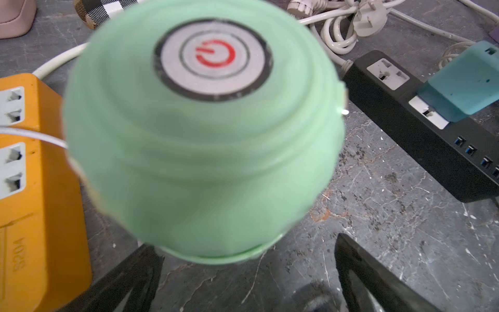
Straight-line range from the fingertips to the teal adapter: 0.202 m.
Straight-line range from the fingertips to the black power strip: 0.185 m.
